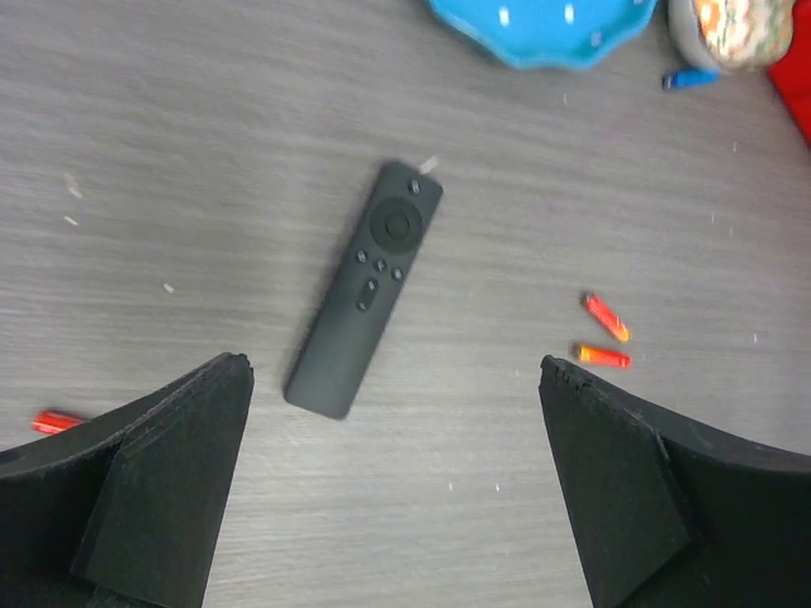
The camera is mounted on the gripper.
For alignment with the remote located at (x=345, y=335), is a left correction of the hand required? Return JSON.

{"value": true}

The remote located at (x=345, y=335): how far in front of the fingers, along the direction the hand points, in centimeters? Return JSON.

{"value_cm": 8.6}

